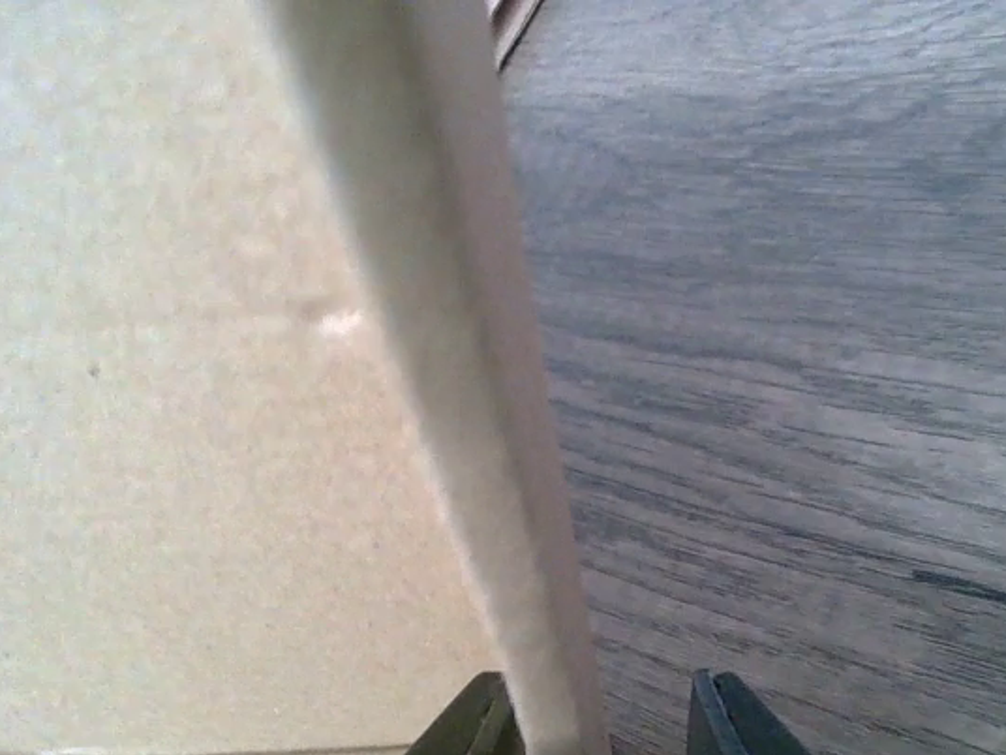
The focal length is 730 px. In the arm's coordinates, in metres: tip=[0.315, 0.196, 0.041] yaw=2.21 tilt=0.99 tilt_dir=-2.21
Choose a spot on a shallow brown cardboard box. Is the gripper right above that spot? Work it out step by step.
Shallow brown cardboard box: at (235, 620)
Spot straight below the gripper: (676, 740)
Offset right in the picture ≈ -0.044 m
Offset up in the picture ≈ 0.011 m
Picture right, in the arm's axes = (cos(yaw), sin(yaw)) = (cos(2.21), sin(2.21)) = (-0.597, 0.803)
Picture up, in the arm's axes = (-sin(yaw), cos(yaw)) = (-0.803, -0.597)
Move = offset right × picture right + offset up × picture up = -0.044 × (-0.597, 0.803) + 0.011 × (-0.803, -0.597) = (0.017, -0.042) m
Goal = tip + move = (0.315, 0.196) + (0.017, -0.042) = (0.332, 0.154) m
Distance to move = √(0.017² + (-0.042)²) = 0.045 m
Lined up (within 0.02 m)? 0.045 ≥ 0.02, so no
